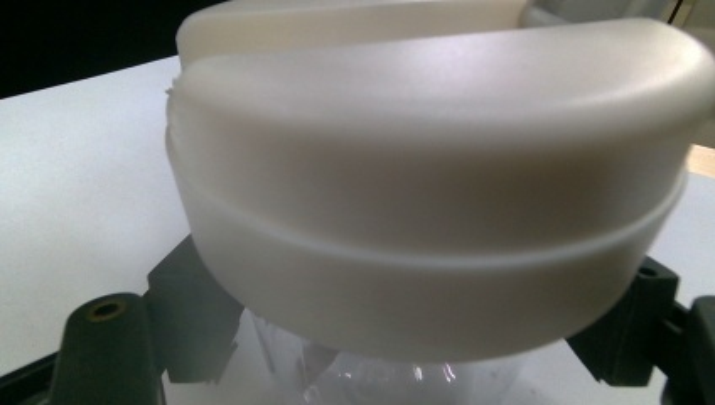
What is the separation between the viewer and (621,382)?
7.4cm

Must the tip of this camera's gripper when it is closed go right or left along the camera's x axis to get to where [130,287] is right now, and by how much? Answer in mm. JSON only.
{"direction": "left", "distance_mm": 107}

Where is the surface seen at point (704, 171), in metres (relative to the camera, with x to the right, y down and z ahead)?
(0.261, -0.023, 0.274)

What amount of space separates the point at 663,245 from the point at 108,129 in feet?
1.204

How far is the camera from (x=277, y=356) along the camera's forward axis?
12.9 centimetres

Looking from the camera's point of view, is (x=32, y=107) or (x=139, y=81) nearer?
(x=32, y=107)

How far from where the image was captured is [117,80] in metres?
0.370

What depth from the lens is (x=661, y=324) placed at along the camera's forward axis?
0.070 m

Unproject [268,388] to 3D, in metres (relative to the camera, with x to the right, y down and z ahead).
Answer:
(-0.029, 0.062, 0.120)

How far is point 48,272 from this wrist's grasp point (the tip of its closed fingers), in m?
0.160

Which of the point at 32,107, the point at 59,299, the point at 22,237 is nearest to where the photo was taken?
the point at 59,299

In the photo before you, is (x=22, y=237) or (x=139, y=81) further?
(x=139, y=81)

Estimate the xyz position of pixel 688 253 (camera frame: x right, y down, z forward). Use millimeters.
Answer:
(162, 25, 177)

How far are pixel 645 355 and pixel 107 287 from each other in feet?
0.612

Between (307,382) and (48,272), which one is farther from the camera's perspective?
(48,272)

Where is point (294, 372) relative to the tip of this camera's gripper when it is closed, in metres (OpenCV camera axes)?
(-0.028, 0.046, 0.001)

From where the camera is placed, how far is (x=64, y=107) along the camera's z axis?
314 mm

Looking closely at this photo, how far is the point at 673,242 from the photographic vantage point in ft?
0.602

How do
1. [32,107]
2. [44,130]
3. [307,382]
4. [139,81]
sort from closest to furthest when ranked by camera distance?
1. [307,382]
2. [44,130]
3. [32,107]
4. [139,81]

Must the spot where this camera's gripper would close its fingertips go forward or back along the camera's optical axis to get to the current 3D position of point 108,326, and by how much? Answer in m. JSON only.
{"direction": "back", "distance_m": 0.055}

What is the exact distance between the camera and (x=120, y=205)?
0.671 ft

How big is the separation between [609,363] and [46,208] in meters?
0.259

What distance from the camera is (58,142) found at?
0.862ft

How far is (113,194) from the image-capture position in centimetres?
21.2

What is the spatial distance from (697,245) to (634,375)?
157 mm

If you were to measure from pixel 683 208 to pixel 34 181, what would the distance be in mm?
382

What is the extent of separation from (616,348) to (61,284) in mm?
201
